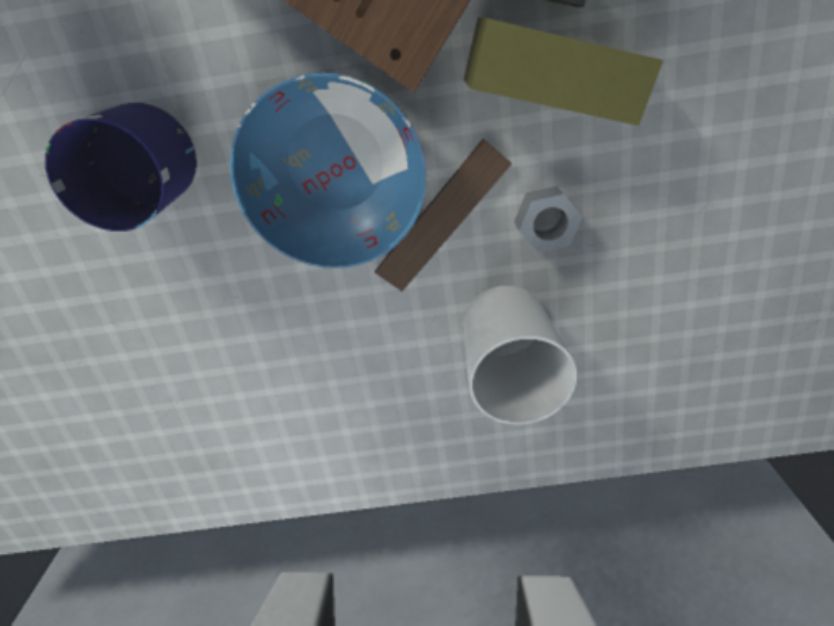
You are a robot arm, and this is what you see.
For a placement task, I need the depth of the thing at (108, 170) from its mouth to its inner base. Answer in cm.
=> Approximately 5 cm.
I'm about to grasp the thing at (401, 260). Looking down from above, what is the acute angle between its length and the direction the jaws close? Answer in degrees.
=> Approximately 52°.
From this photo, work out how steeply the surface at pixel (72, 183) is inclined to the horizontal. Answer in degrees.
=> Approximately 90°.
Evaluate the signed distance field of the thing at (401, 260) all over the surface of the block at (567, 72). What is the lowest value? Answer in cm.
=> Approximately 3 cm.
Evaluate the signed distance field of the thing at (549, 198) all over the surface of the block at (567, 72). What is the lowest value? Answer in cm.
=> Approximately 5 cm.
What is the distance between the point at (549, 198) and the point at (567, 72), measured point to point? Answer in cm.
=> Approximately 9 cm.
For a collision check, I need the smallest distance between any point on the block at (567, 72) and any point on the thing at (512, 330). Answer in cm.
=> Approximately 13 cm.
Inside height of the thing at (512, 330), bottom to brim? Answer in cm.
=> Approximately 8 cm.
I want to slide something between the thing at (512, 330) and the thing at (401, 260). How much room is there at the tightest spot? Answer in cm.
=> Approximately 5 cm.
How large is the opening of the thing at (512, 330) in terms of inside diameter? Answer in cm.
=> Approximately 7 cm.
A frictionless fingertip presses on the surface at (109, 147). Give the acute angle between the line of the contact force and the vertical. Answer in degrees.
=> Approximately 0°.
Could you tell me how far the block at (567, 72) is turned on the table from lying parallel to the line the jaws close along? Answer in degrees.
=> Approximately 12°.
